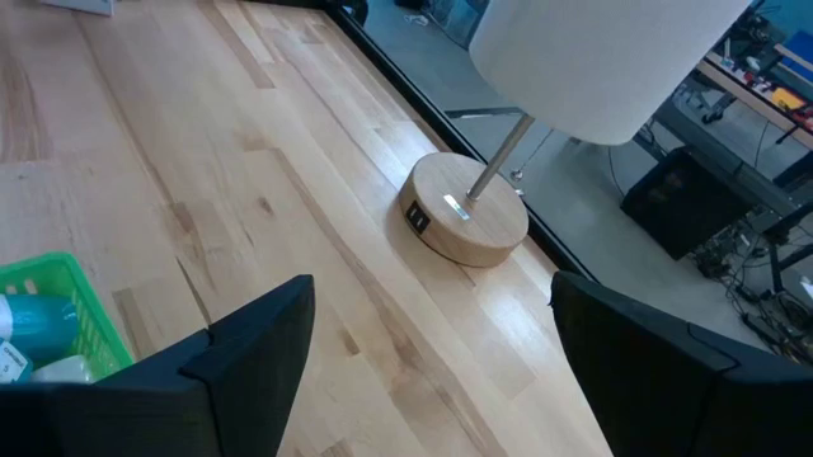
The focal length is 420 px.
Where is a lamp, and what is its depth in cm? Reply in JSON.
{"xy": [588, 59], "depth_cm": 26.6}
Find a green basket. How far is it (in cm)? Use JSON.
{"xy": [52, 271], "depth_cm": 21.1}
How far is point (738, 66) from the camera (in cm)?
256.5
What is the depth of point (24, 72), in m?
0.352
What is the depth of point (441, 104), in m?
2.555
